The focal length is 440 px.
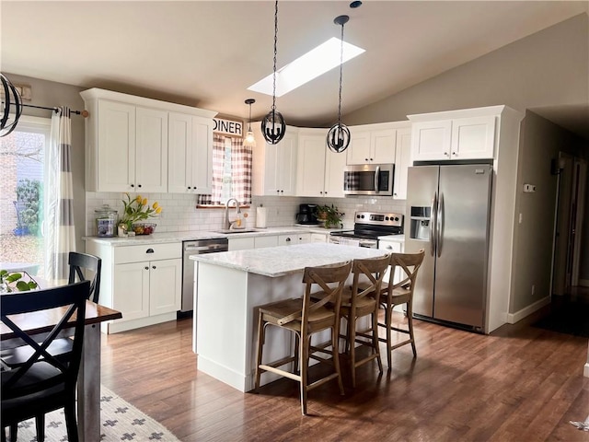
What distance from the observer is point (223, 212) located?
5.95m

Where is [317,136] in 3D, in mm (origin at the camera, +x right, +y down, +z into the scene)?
(343, -1229, 6449)

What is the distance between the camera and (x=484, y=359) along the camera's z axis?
3.97 metres

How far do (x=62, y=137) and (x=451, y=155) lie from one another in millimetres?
4029

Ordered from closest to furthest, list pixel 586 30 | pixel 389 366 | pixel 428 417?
1. pixel 428 417
2. pixel 389 366
3. pixel 586 30

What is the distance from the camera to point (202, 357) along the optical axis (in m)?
3.53

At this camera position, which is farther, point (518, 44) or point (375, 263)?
point (518, 44)

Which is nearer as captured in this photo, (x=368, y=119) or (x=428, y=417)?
(x=428, y=417)

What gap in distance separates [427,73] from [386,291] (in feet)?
10.3

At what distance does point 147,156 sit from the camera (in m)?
4.75

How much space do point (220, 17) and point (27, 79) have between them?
77.1 inches

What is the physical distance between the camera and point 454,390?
330 cm

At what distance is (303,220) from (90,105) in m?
3.46

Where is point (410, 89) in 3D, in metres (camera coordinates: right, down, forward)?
(1.55, -1.75, 5.89)

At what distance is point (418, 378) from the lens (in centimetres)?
352

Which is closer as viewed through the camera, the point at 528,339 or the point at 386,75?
the point at 528,339

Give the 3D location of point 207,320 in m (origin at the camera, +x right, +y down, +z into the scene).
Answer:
(-0.69, 0.79, 3.49)

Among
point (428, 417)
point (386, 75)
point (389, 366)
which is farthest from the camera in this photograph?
point (386, 75)

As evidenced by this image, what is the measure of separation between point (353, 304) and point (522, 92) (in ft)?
11.2

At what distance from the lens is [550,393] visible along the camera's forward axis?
331 cm

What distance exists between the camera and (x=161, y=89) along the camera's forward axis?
16.1ft

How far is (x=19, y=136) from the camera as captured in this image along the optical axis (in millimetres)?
4188

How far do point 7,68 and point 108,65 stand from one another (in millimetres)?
840
